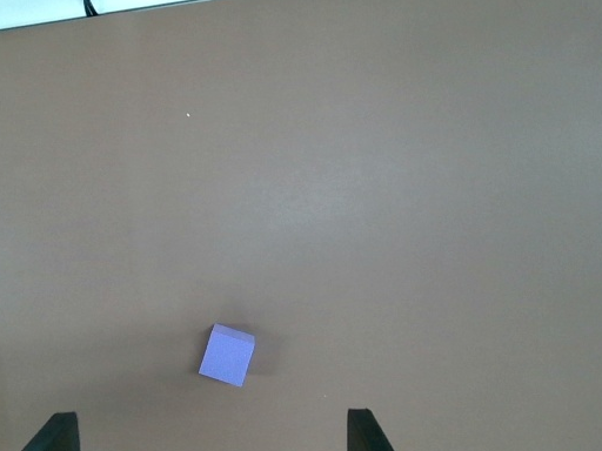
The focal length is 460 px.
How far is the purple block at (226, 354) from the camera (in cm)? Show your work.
Actual size ≈ 5.7 cm
Endpoints: (207, 348), (248, 361)
Apparent size = sqrt((248 - 207)^2 + (361 - 348)^2) = 43 px
Distance from the camera = focal length * actual size / apparent size = 460 * 5.7 / 43 = 61.0 cm
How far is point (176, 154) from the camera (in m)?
0.65
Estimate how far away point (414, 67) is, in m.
0.65
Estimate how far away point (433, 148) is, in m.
0.65
